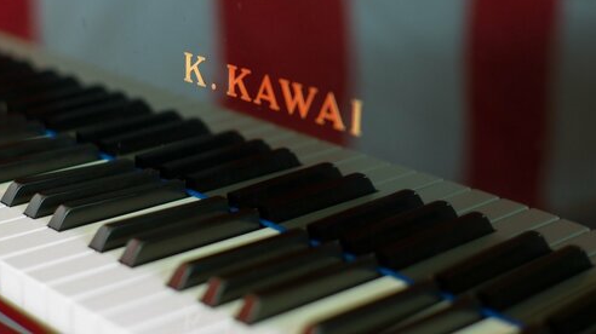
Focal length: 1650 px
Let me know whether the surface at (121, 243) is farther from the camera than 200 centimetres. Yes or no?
no
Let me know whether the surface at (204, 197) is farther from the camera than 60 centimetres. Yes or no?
yes
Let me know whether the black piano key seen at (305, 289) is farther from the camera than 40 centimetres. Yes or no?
yes
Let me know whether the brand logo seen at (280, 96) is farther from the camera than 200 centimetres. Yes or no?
no
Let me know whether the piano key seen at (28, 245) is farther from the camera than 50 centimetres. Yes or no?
yes
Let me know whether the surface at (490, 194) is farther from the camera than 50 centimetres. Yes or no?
yes
